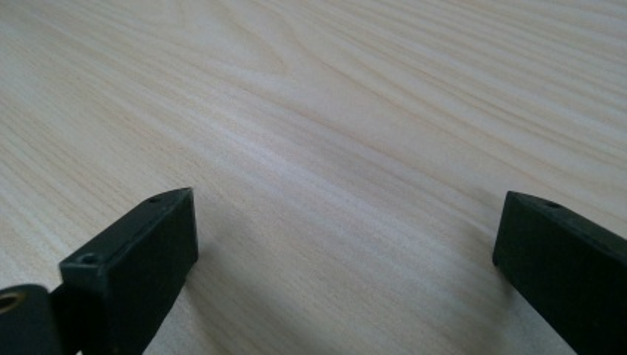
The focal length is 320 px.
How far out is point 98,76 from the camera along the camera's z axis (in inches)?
5.21

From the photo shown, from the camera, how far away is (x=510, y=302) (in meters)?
0.092

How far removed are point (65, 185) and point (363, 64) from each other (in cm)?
12.0

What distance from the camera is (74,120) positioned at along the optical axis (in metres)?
0.122

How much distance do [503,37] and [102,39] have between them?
0.179m

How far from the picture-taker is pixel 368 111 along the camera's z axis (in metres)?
0.124

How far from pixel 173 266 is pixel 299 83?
87mm

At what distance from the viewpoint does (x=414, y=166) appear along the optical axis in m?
0.113

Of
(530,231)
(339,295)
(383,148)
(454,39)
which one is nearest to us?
(530,231)

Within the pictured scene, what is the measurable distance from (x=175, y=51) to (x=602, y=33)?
0.625 feet

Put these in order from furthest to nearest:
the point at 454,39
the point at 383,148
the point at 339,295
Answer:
the point at 454,39
the point at 383,148
the point at 339,295

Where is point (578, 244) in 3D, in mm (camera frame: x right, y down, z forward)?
(52, 13, 62)

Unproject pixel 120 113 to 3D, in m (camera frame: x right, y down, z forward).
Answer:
(-0.074, -0.025, 0.124)

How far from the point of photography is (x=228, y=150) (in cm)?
11.6

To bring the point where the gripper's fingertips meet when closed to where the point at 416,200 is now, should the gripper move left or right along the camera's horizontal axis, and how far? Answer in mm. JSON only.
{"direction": "right", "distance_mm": 26}

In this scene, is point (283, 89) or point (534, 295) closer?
point (534, 295)

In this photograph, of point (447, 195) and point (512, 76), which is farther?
point (512, 76)

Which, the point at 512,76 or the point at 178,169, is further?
the point at 512,76

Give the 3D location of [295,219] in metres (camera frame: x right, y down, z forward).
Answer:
(-0.006, 0.014, 0.104)

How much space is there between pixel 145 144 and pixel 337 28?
0.096 m

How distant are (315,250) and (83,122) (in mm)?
101

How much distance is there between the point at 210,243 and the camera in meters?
0.100

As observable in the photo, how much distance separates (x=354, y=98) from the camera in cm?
12.7

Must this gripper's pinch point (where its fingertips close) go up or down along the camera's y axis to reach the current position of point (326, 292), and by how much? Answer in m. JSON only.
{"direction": "down", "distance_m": 0.027}

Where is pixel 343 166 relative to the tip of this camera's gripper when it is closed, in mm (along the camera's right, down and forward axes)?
(2, -10, 1)

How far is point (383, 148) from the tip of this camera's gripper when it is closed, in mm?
24

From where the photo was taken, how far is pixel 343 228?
0.103m
